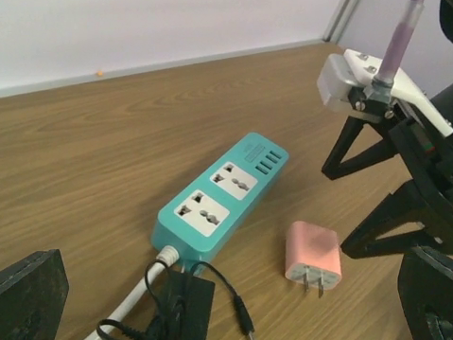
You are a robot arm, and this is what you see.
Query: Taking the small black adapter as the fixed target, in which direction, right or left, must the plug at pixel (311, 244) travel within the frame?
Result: Left
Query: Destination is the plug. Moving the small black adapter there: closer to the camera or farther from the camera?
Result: Farther
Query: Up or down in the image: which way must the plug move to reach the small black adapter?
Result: Down
